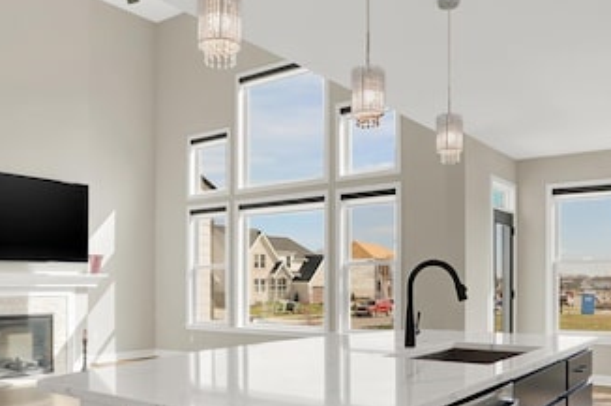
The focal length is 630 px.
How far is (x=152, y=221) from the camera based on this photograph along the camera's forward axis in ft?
32.0

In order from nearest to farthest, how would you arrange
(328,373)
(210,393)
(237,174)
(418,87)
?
(210,393)
(328,373)
(418,87)
(237,174)

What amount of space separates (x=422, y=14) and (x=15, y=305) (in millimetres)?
5906

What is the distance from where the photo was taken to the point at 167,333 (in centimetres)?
939

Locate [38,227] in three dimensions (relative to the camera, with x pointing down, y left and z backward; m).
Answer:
(0.31, 3.31, -7.63)

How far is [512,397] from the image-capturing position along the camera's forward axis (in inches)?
86.4

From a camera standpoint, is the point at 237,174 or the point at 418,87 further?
the point at 237,174

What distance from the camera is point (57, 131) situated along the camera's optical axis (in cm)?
809

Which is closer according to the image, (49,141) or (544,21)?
(544,21)

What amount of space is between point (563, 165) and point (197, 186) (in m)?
4.96

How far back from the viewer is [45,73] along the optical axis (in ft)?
26.4

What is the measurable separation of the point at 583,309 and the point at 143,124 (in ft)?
21.9

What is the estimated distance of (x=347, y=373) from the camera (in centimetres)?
200

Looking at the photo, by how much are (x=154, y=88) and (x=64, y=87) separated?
1991mm

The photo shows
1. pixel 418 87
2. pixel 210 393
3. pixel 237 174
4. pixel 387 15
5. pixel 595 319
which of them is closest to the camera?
pixel 210 393

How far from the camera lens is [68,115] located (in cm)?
826

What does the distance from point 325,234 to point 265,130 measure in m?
1.83

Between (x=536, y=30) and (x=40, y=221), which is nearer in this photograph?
(x=536, y=30)

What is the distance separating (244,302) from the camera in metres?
8.76

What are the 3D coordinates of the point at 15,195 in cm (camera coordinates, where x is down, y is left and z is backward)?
(-8, 347, -741)

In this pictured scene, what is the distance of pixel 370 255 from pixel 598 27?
414 centimetres

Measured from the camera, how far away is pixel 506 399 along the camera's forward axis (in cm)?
211

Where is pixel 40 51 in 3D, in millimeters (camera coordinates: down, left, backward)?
(-1885, 3343, -8012)
